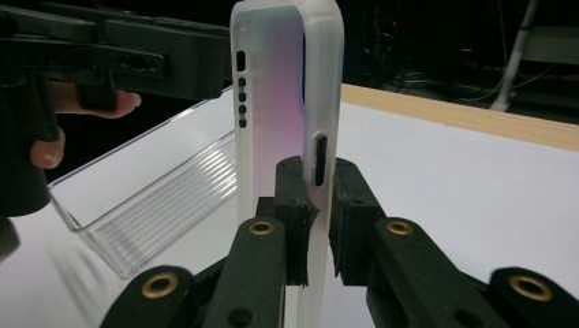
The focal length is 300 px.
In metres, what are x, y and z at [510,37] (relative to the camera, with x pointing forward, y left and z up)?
(1.430, -1.074, 0.611)

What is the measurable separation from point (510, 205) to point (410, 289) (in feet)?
0.927

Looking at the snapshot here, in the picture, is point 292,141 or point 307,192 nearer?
point 307,192

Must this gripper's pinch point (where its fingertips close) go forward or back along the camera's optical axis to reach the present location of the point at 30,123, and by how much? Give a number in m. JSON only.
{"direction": "forward", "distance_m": 0.028}

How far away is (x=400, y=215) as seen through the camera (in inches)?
11.06

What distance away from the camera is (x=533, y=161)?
12.06 inches

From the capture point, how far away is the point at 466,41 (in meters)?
1.594

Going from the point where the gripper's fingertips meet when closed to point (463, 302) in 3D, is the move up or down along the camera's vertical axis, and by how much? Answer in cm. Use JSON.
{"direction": "down", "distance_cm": 1.6}

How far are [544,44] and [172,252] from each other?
5.409 feet

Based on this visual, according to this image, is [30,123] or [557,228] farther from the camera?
[557,228]

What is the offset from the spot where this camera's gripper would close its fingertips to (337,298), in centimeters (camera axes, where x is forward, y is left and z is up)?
(11.6, -2.9, -9.8)

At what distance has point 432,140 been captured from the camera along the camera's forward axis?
1.184 ft

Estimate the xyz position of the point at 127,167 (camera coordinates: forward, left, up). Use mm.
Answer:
(416, 227, -6)

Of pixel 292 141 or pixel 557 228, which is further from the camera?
pixel 557 228

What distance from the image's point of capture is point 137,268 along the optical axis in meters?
0.279

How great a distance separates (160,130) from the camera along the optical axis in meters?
0.486

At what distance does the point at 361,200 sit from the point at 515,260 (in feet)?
0.747

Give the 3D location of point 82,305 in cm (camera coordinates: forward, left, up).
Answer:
(25.8, 18.1, -12.4)

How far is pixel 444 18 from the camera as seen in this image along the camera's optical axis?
155.9 centimetres

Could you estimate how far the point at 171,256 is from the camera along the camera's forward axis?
28.5cm

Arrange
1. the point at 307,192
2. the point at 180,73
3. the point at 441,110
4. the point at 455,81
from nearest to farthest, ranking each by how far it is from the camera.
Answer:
1. the point at 307,192
2. the point at 180,73
3. the point at 441,110
4. the point at 455,81

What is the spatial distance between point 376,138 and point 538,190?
6.73 inches

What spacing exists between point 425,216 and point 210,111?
0.383 metres

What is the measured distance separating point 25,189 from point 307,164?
15.9 centimetres

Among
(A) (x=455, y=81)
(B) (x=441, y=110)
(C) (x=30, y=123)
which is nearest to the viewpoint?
(C) (x=30, y=123)

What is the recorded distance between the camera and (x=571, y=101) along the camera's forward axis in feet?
4.777

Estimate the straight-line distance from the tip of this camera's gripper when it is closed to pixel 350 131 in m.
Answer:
0.304
